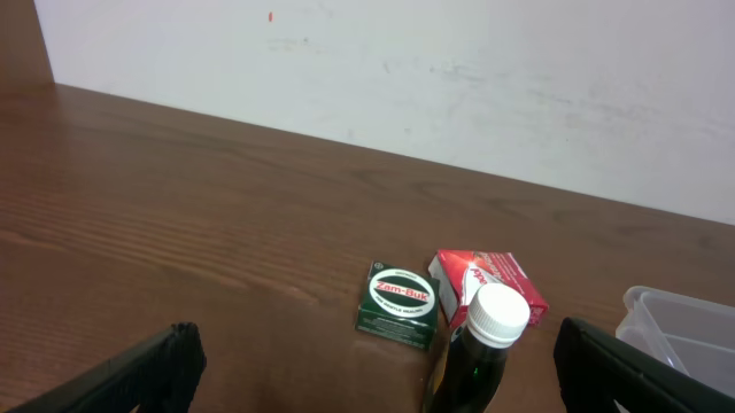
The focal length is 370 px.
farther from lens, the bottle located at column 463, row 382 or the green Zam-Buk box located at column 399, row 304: the green Zam-Buk box
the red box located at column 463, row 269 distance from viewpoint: 33.5 cm
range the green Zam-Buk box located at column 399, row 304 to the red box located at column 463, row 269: 7.5 cm
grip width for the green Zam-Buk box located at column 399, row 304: 6.0 cm
